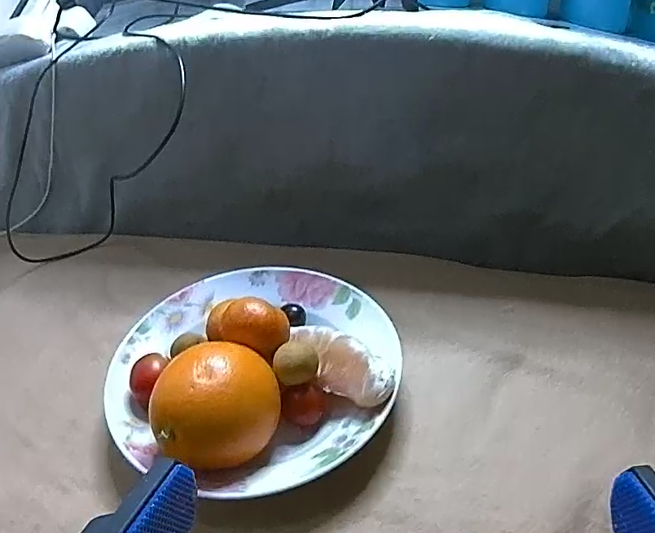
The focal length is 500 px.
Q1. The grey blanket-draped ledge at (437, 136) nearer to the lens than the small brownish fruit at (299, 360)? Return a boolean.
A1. False

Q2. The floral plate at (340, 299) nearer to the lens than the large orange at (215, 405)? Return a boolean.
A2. False

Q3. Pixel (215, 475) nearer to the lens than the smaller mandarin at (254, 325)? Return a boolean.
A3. True

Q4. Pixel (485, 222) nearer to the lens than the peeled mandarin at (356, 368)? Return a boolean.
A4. False

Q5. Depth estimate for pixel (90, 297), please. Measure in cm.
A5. 39.8

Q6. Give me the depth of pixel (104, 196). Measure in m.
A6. 0.459

